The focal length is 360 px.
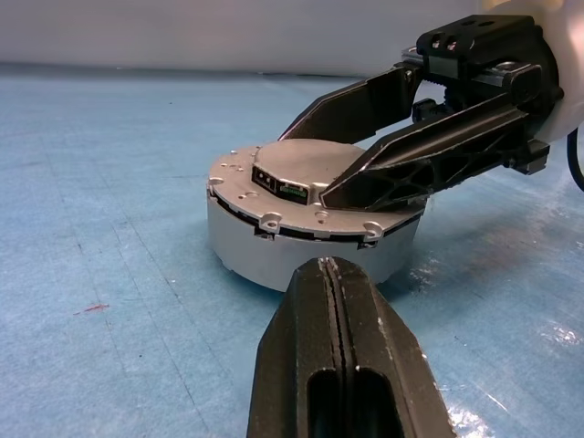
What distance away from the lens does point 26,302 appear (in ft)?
0.457

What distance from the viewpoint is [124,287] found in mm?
152

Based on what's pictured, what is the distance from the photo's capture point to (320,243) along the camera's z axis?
5.14 inches

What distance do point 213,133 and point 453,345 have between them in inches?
10.74

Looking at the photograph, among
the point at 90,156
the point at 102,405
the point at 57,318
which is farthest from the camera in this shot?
the point at 90,156

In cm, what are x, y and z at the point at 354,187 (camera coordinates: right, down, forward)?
(2.3, -1.3, 13.4)

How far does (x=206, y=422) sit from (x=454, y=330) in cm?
10.6

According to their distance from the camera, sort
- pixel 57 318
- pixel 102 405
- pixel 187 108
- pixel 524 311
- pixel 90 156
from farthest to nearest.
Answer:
pixel 187 108 → pixel 90 156 → pixel 524 311 → pixel 57 318 → pixel 102 405

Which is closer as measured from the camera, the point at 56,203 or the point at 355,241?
the point at 355,241

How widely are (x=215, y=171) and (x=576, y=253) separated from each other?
0.226 metres

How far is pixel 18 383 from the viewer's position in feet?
0.368

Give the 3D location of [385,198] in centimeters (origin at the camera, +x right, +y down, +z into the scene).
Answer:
(3.5, -0.9, 13.6)

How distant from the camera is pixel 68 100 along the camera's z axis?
14.32 inches

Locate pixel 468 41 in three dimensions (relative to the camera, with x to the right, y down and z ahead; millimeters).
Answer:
(69, -71, 139)

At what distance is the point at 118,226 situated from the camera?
0.189 meters

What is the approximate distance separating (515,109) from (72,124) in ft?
1.078

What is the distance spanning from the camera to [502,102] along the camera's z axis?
0.433 feet

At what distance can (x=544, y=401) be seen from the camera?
5.16 inches

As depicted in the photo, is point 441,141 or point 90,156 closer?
point 441,141

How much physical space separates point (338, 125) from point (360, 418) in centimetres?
14.5

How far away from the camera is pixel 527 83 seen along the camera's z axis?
133 mm

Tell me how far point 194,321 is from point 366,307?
91 mm

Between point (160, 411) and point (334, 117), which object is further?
point (334, 117)
